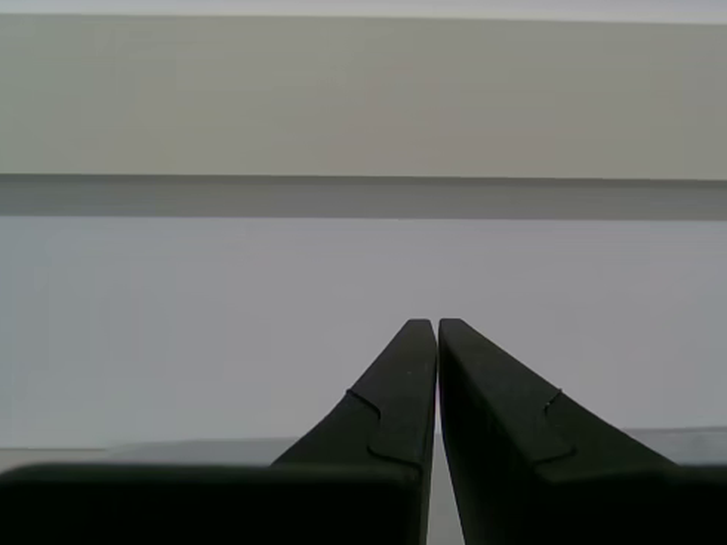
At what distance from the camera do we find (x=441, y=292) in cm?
54.9

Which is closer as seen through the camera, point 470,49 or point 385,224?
point 470,49

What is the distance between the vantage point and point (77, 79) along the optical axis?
42.4 centimetres

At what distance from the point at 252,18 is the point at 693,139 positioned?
1.174 feet

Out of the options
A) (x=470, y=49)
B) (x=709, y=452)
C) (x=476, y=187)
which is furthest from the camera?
(x=709, y=452)

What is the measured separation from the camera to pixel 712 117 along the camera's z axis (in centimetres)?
45.0

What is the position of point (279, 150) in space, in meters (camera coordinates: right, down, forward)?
(-0.065, -0.095, 0.449)

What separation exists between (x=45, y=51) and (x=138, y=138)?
87mm

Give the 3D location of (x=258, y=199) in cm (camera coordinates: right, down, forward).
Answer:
(-9.2, -6.5, 51.1)

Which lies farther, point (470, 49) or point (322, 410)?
point (322, 410)

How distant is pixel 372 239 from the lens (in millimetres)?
528

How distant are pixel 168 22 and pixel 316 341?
0.306 metres

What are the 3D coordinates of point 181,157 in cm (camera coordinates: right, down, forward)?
(-14.1, -8.9, 45.0)

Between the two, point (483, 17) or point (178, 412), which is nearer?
point (483, 17)

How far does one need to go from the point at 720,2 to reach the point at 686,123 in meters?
0.099

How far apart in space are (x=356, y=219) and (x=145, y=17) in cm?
23.0

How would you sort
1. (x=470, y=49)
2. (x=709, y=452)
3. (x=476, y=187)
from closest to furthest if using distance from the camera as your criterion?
(x=470, y=49)
(x=476, y=187)
(x=709, y=452)

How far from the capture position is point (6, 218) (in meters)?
0.513

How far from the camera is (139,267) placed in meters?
0.533

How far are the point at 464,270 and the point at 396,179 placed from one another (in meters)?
0.109

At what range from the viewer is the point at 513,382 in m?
0.076

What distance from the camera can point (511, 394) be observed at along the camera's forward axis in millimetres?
73

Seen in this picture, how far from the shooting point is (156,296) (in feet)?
1.786
